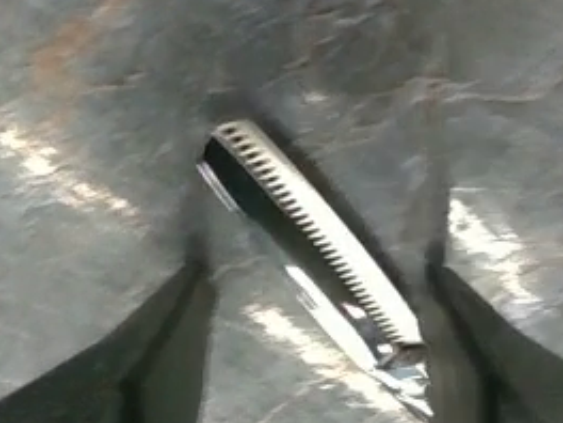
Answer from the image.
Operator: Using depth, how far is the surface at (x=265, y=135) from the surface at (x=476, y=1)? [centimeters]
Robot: 4 cm.
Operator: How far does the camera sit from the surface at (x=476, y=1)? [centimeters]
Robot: 11 cm.
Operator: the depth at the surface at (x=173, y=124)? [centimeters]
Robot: 13 cm.
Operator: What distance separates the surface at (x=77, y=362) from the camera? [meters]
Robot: 0.10 m.
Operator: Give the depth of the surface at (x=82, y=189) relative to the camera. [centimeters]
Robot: 14 cm.
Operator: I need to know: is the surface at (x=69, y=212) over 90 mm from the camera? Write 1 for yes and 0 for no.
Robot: 1
